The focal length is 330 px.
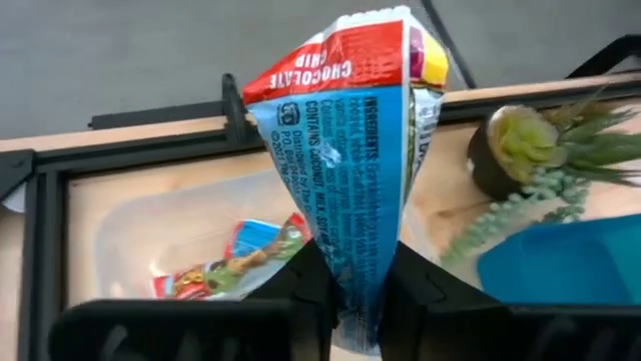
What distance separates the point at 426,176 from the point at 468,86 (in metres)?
1.551

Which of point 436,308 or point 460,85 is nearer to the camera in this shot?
point 436,308

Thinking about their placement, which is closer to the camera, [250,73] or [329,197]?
[329,197]

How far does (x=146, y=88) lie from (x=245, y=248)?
1.268m

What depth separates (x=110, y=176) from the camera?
275mm

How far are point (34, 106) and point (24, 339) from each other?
1.315 m

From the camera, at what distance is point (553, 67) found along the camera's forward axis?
6.100ft

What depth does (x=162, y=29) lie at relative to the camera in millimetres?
1393

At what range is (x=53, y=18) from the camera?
1.303 meters

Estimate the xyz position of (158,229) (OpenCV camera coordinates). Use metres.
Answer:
(-0.135, 0.037, 0.266)

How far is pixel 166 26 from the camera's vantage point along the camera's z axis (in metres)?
1.404

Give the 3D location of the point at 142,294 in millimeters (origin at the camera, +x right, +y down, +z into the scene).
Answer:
(-137, 84, 245)

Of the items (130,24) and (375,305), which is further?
(130,24)

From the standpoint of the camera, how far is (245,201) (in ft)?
0.954

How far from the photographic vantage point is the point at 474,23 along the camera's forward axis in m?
1.881

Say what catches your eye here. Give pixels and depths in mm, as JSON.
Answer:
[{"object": "blue-wrapped granola bar", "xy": [353, 150], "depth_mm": 60}]

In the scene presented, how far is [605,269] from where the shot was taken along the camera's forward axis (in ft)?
1.104
